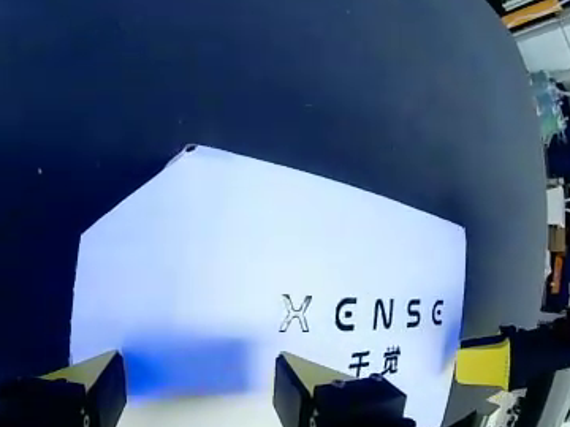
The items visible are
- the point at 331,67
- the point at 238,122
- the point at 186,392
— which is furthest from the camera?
the point at 331,67

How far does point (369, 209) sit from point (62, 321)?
15.7 cm

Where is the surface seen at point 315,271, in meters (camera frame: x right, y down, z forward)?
(0.014, 0.025, 0.148)

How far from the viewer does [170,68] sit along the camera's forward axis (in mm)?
152

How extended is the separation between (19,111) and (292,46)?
16.0 cm

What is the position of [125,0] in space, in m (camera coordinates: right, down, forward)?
(-0.078, -0.120, 0.141)

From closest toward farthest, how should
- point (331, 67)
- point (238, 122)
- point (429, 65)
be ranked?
point (238, 122) → point (331, 67) → point (429, 65)

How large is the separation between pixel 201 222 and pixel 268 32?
0.133 metres

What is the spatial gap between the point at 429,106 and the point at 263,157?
0.183 metres

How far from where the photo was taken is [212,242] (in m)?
0.127

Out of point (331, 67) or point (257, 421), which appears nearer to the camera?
point (257, 421)

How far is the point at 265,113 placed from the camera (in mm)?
179

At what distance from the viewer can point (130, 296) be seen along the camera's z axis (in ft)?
0.370

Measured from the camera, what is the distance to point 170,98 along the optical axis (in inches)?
5.96

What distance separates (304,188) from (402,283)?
80 mm

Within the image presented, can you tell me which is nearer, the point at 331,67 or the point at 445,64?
the point at 331,67

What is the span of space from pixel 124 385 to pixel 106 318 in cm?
2.7

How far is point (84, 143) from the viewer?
12.9 centimetres

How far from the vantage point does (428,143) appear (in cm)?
26.0

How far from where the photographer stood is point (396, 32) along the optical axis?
259 mm

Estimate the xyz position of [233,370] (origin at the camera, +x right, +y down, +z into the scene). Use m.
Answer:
(-0.019, 0.065, 0.126)

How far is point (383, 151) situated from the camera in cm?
22.7

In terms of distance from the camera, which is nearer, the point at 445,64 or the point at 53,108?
the point at 53,108
